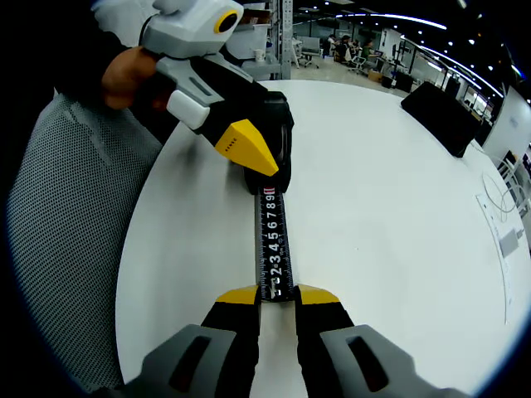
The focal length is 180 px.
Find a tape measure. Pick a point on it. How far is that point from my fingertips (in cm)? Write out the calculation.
Where the fingertips would meet: pixel (278, 284), depth ≈ 12.5 cm
Tape measure: pixel (275, 277), depth ≈ 11.7 cm
Forward = object depth - fingertip depth = 11.7 - 12.5 = -0.8 cm
Right of the fingertips ≈ -0.2 cm
Down from the fingertips ≈ -1.0 cm
Straight-line distance = sqrt(forward^2 + right^2 + down^2) = sqrt((-0.8)^2 + (-0.2)^2 + (-1.0)^2) = 1.3 cm
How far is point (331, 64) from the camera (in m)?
3.478
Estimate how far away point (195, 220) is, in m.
0.161
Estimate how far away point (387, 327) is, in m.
0.096
